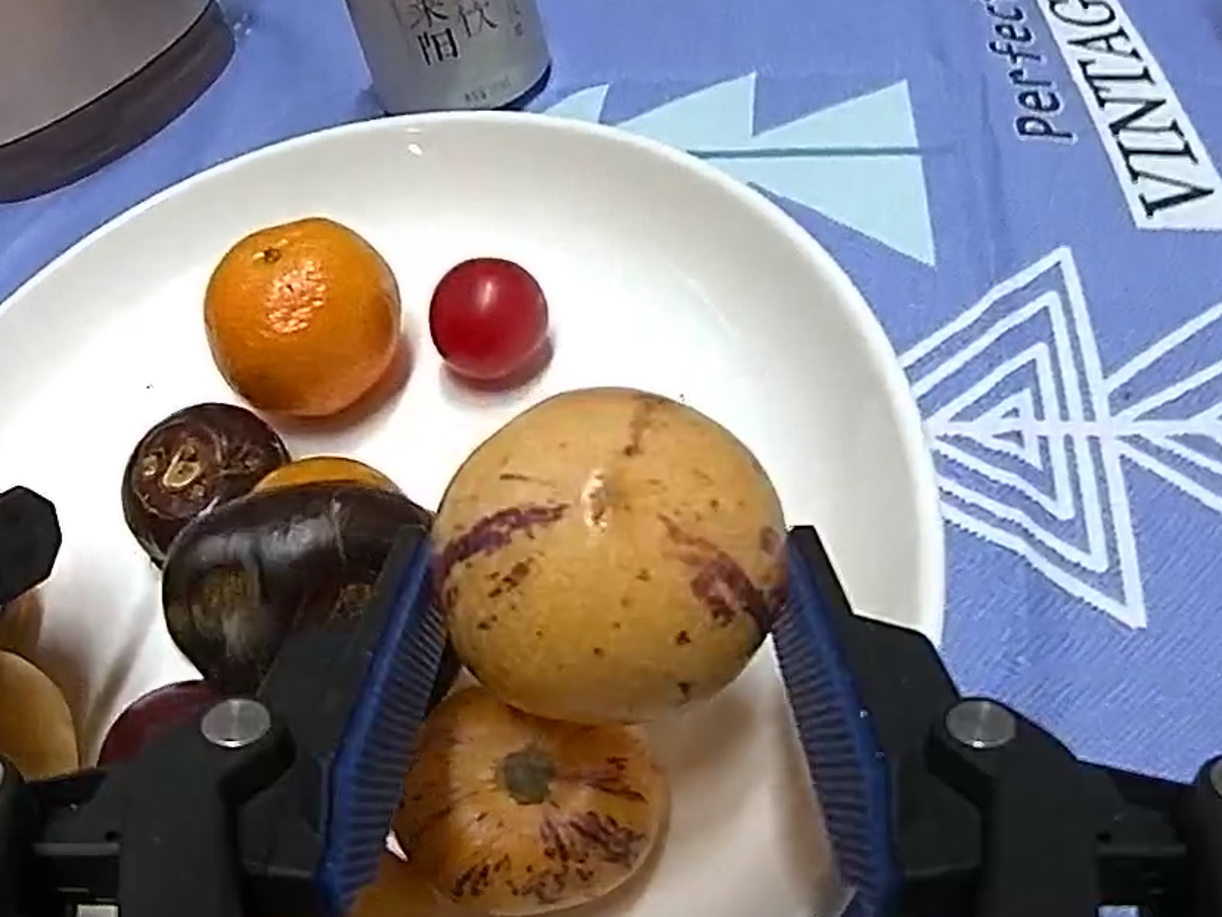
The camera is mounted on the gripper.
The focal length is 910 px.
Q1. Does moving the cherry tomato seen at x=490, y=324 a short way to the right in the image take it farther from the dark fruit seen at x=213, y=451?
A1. yes

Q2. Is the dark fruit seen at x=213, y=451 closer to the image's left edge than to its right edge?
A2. yes

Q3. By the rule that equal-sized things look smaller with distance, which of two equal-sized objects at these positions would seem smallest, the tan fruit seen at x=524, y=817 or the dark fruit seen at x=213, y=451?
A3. the dark fruit

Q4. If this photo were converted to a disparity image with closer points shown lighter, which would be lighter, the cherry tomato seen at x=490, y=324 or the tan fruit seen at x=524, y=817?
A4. the tan fruit

